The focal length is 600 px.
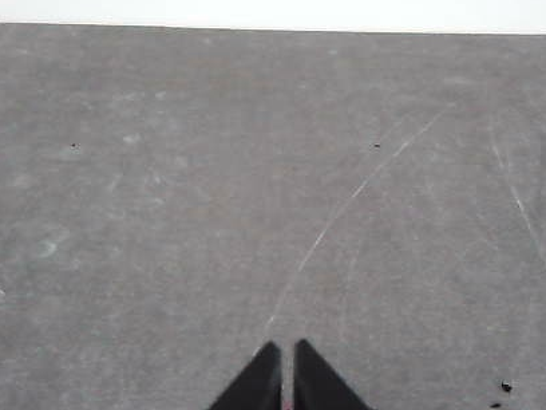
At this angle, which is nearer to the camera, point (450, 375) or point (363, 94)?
point (450, 375)

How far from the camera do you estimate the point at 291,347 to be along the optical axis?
28.2 cm

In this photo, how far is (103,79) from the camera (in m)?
0.55

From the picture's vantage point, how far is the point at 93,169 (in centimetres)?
41.3

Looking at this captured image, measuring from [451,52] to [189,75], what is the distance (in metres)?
0.29

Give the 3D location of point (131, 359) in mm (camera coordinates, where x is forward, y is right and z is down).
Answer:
(272, -63, 70)

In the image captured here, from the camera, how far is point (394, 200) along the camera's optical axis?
0.40m

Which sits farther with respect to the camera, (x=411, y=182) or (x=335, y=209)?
(x=411, y=182)

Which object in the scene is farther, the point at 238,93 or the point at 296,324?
the point at 238,93

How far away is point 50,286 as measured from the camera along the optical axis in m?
0.31

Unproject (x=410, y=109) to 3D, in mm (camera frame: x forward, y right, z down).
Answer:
(524, 119, -83)

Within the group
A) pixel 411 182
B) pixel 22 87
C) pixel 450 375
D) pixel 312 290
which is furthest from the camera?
pixel 22 87

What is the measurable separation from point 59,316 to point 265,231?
4.95 inches

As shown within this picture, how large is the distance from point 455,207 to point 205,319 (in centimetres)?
19.0

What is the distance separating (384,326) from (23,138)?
29.9 centimetres

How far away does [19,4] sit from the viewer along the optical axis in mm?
661

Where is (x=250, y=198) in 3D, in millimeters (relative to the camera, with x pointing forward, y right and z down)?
(391, -14, -4)

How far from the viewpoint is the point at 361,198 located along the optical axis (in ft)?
1.30

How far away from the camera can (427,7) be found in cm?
69.2

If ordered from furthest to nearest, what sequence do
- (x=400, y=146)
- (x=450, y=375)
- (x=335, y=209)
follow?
(x=400, y=146) > (x=335, y=209) > (x=450, y=375)

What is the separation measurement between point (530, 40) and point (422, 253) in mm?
480

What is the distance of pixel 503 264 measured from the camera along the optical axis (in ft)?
1.13

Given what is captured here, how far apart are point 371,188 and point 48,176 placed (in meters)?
0.21
